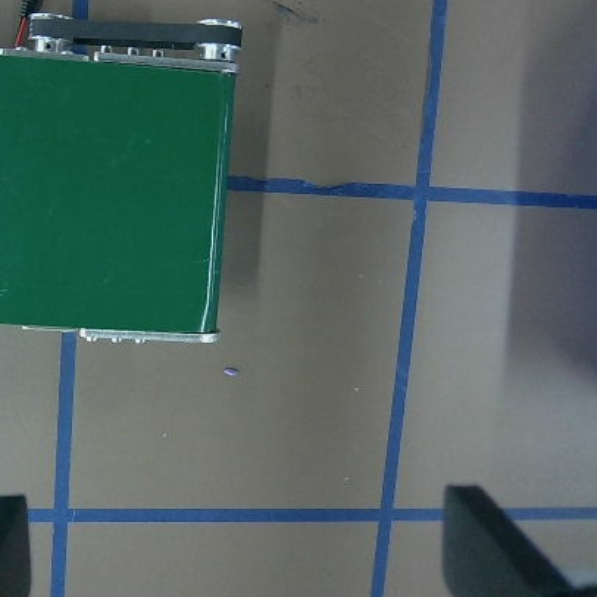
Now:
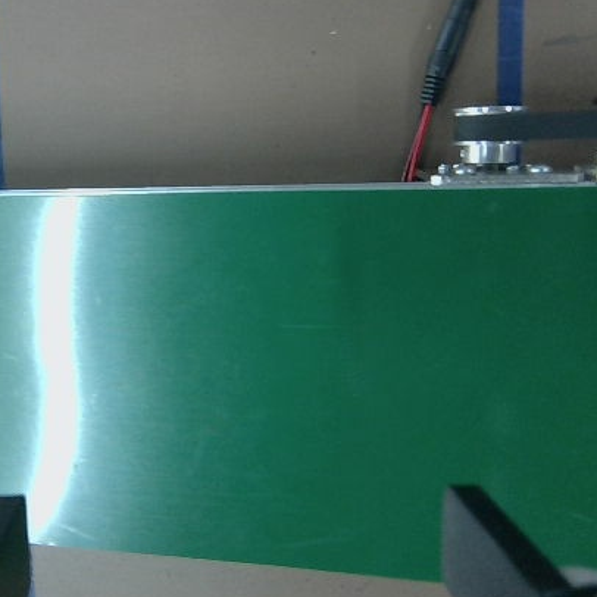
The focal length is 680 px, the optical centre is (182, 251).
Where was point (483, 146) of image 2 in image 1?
[45, 40]
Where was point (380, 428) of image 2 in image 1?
out of view
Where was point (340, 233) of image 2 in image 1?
out of view
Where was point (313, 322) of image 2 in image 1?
out of view
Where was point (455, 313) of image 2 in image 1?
[8, 139]
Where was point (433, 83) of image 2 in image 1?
[27, 2]
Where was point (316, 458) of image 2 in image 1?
out of view
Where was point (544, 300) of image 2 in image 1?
[62, 133]
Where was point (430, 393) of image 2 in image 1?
out of view
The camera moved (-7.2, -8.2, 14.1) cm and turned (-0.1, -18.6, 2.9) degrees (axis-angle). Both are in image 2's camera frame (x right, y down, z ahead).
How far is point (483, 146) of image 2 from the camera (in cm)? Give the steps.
Match in image 1: (45, 40)
Lens distortion: small
Without the rotation = (45, 40) rotated by (0.1, 18.6, -2.9) degrees = (257, 43)
Disparity in x = 257 - 483 = -226 px
Pixels from centre = 257 - 182 = 75 px
Depth = (focal length * move right - pixels from centre * move ahead) / disparity = (680 * (-7.2) - 75 * 14.1) / (-226) = (-4896 - 1057.5) / (-226) = -5953.5 / (-226) = 26.3 cm
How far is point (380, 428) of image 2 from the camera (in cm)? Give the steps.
Match in image 1: out of view, so can't triangulate
Estimated depth ≈ 25.5 cm
